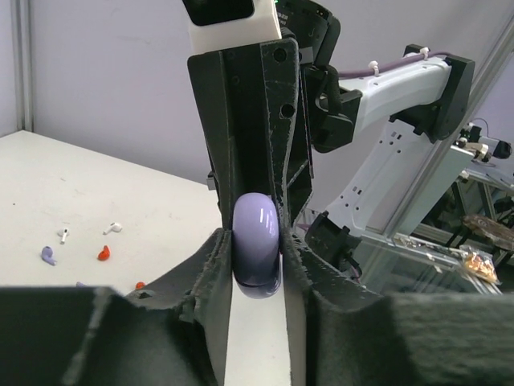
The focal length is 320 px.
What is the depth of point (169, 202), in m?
0.703
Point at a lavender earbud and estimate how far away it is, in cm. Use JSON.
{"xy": [255, 259], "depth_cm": 12.9}
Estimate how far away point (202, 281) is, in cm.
8.3
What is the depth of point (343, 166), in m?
0.823
